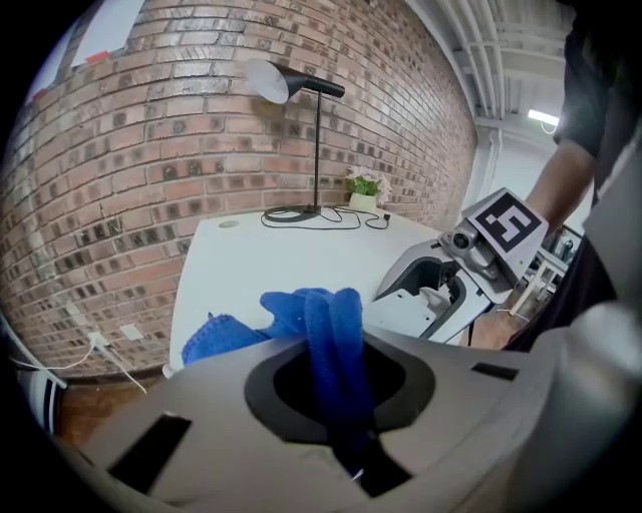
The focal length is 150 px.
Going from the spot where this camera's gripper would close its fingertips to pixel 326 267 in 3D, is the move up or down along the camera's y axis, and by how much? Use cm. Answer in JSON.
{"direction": "up", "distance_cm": 2.4}

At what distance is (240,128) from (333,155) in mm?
363

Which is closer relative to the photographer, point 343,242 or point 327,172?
point 343,242

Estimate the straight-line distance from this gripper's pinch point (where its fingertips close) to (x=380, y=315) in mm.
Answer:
49

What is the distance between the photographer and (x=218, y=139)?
315 mm

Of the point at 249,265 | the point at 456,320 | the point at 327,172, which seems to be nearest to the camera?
the point at 456,320

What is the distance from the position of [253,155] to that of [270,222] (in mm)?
234

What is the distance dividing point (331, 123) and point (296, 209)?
1.239 feet

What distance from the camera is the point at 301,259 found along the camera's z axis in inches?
10.74

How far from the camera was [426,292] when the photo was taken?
0.22 metres

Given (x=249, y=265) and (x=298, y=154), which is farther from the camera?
(x=298, y=154)

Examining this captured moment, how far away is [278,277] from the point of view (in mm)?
221

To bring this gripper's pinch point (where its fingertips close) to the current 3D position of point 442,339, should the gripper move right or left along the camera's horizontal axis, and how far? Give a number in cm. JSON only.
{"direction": "right", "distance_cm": 8.3}

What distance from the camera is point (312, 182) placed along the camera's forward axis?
0.57 metres

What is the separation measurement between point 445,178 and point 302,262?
1999mm

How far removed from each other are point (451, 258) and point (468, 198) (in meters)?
3.72

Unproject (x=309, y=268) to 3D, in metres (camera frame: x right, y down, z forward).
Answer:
(-0.041, 0.030, 0.252)

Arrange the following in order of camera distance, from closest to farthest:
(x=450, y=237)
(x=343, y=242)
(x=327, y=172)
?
(x=450, y=237) → (x=343, y=242) → (x=327, y=172)

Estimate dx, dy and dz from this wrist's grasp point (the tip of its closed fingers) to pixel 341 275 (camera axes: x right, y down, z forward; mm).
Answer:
(5, -12, 137)

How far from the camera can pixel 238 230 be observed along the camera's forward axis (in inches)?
13.55

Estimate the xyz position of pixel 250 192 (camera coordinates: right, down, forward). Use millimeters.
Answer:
(-279, -192, 450)

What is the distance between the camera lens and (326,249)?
31.6cm

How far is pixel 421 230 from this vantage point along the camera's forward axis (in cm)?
53.5

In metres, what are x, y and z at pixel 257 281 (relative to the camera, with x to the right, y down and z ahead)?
(-0.112, 0.046, 0.205)

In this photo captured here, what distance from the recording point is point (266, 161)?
43.4cm

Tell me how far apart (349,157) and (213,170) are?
0.54m
